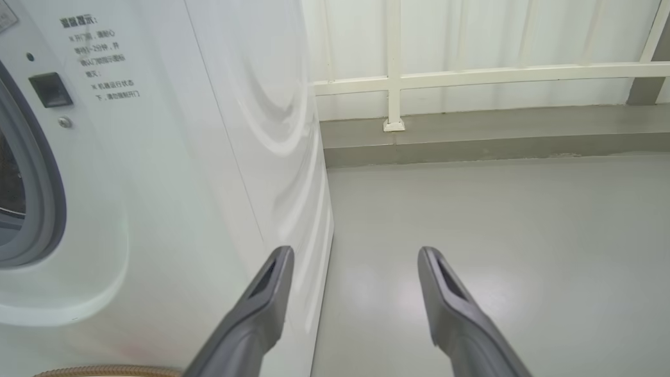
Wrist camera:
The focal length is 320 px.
Report the point-to-point distance between the white railing at pixel <511, 74> and pixel <383, 331>. Round it.
=> I'd say 33 inches.
What's the camera's distance to pixel <74, 349>? Round it.
=> It's 14 inches away.
What's the camera depth reading for the white railing at pixel <511, 74>? Round it.
=> Somewhere near 37 inches.
Which of pixel <383, 331> or pixel <239, 41> is the shorter distance from the camera?
=> Pretty sure it's pixel <239, 41>.
